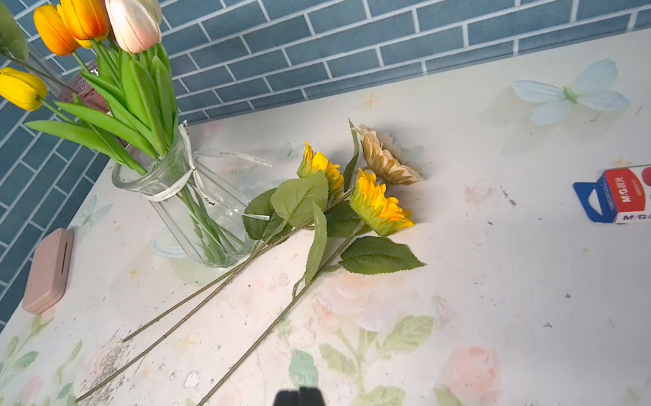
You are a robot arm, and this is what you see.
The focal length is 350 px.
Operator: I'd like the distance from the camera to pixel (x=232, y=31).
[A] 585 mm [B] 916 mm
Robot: A
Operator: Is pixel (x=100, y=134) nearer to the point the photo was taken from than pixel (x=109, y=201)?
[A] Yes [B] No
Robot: A
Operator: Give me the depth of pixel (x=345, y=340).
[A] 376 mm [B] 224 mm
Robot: A
